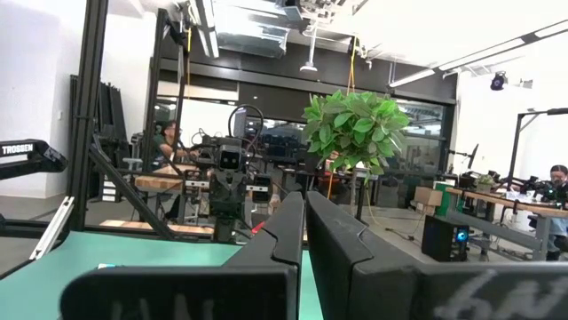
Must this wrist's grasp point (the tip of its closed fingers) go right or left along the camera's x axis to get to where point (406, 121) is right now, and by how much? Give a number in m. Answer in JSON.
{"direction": "right", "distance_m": 0.226}

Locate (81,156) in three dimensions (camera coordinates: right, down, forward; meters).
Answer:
(-0.471, -0.002, 0.676)

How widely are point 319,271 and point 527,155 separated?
4.339m

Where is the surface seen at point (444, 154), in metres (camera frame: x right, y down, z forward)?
(2.952, -0.065, 5.198)

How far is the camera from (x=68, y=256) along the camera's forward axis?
58.0 cm

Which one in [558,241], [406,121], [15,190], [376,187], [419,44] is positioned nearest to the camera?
[406,121]

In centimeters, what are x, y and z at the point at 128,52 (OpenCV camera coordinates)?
(-193.2, -133.6, 362.7)

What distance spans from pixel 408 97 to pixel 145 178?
4.761 metres

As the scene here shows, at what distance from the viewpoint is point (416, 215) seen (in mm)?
4966

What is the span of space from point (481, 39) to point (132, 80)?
477.3cm

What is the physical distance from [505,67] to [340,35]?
2.828 m

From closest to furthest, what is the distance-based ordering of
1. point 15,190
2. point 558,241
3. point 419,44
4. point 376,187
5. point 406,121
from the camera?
point 406,121, point 558,241, point 15,190, point 419,44, point 376,187

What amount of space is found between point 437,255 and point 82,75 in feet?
11.554

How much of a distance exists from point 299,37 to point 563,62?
11.729ft

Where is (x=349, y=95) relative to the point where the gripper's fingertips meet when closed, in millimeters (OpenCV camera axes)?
(125, -142, 465)

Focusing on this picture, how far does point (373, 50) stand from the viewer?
189.09 inches

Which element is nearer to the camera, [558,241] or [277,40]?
[558,241]

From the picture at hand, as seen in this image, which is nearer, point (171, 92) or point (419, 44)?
point (171, 92)

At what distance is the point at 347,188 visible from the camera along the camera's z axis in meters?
4.453

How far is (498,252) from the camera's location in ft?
10.565

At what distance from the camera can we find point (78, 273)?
1.701 feet

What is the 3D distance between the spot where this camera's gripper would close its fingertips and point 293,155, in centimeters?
446.4

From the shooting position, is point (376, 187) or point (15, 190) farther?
point (376, 187)

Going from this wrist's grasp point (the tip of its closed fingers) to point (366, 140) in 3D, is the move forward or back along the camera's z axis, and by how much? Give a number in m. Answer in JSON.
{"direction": "forward", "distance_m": 0.421}

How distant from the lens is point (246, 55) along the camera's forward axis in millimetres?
4556

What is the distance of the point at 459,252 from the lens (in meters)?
3.062

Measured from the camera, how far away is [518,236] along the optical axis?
2.738 m
